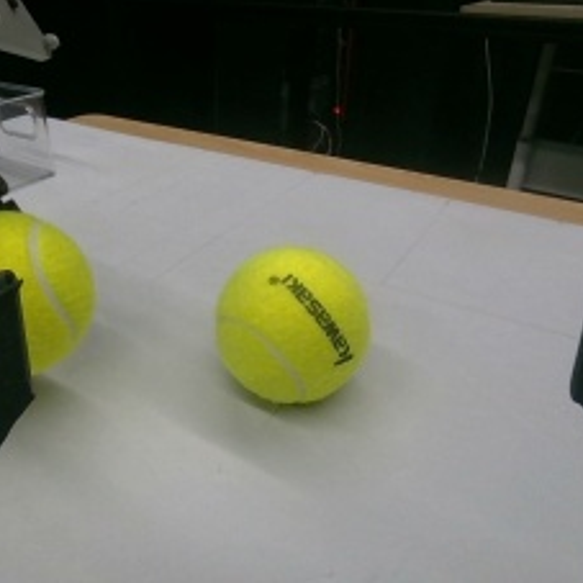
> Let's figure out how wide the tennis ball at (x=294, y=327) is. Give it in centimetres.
6.1
